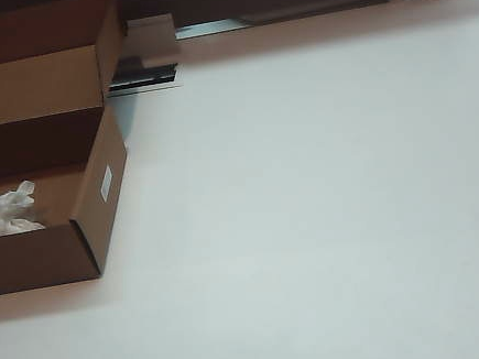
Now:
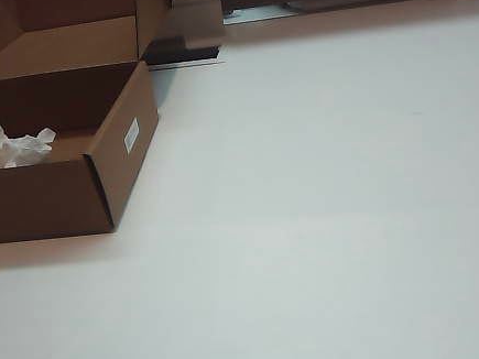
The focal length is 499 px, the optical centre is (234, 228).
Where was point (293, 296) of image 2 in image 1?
[261, 332]
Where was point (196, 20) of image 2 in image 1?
[151, 40]
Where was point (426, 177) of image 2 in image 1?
[366, 209]
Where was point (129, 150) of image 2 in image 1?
[105, 198]
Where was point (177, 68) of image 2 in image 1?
[138, 94]
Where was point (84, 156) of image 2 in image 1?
[70, 222]
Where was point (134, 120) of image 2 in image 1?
[107, 167]
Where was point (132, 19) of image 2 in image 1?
[91, 54]
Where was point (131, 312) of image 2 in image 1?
[126, 356]
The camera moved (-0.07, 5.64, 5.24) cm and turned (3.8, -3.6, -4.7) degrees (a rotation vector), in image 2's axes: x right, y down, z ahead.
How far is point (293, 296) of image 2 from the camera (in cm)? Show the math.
Same point in image 1: (261, 332)
Lens distortion: small
Corrected for the turn = (261, 332) rotated by (-3.8, 3.6, 4.7) degrees = (283, 371)
Parallax in y = 371 - 296 = 75 px
Pixels from centre = 371 - 228 = 143 px
Depth = (focal length * move down - pixels from centre * move ahead) / parallax = (499 * 5.64 - 143 * 5.24) / 75 = (2814.36 - 749.32) / 75 = 2065.04 / 75 = 27.5 cm
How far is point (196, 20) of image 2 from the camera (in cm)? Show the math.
Same point in image 1: (151, 40)
Lens distortion: small
Corrected for the turn = (151, 40) rotated by (-3.8, 3.6, 4.7) degrees = (198, 73)
Parallax in y = 73 - 20 = 53 px
Pixels from centre = 73 - 228 = -155 px
Depth = (focal length * move down - pixels from centre * move ahead) / parallax = (499 * 5.64 - (-155) * 5.24) / 53 = (2814.36 - (-812.2)) / 53 = 3626.56 / 53 = 68.4 cm
